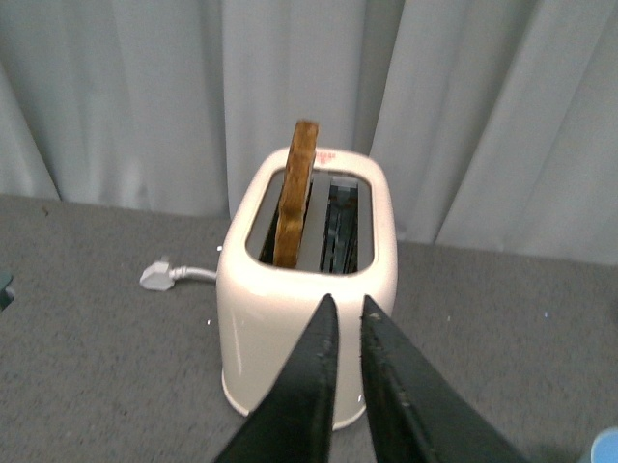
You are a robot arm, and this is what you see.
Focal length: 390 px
Input: Does the surface at x=322, y=16 fall at a range of less than 60 centimeters from the camera? Yes or no?
Output: yes
Input: From this vantage point, how far off is the surface at x=520, y=261? A rough figure will do.
Output: 55 centimeters from the camera.
Input: Give the depth of the surface at x=451, y=219 relative to the camera. A rough figure will do.
Output: It's 54 centimeters away.
Input: Find the depth of the surface at x=373, y=371. A rough figure will do.
Output: Around 8 centimeters.
Input: is the camera less than 31 centimeters away from the surface at x=284, y=291
Yes or no?
Output: yes
